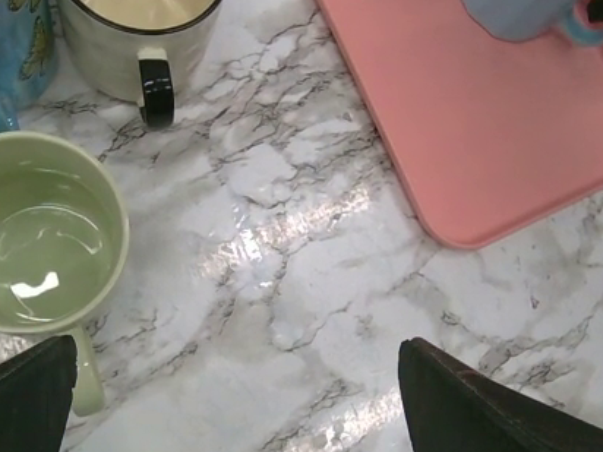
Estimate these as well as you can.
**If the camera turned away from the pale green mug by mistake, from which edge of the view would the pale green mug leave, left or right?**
left

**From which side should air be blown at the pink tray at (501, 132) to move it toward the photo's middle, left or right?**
right

